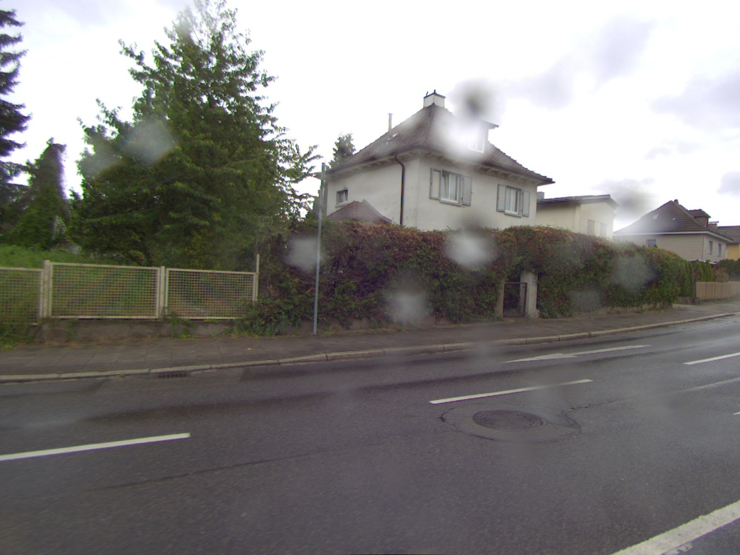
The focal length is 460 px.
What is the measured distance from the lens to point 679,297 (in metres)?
24.5

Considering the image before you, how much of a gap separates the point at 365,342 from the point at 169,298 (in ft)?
14.4

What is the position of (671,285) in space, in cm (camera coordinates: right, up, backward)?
(1458, -37, -2118)

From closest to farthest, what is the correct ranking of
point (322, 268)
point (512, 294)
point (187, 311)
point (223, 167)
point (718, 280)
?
point (187, 311) < point (322, 268) < point (223, 167) < point (512, 294) < point (718, 280)

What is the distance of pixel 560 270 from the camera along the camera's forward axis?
49.0 ft

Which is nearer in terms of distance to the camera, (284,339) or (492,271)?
(284,339)

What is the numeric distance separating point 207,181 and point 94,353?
6.08m

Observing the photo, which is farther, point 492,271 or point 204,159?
point 492,271

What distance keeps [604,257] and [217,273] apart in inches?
514

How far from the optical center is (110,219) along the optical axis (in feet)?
48.0

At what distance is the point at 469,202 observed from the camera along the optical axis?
21.4 m

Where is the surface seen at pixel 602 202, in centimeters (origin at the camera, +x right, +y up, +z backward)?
(1991, 619, -3792)

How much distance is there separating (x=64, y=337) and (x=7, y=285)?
61.2 inches

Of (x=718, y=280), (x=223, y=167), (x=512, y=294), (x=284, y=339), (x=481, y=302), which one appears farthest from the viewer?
(x=718, y=280)

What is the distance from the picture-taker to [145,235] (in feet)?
40.4

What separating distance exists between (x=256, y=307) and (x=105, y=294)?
300cm

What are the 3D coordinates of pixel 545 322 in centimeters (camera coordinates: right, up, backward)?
(495, -121, -1252)

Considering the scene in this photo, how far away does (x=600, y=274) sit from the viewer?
16.1 metres

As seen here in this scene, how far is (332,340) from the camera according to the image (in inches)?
358

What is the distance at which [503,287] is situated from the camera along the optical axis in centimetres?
1529

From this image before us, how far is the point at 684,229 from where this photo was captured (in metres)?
46.0

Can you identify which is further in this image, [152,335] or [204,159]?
[204,159]

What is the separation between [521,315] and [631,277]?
745 cm
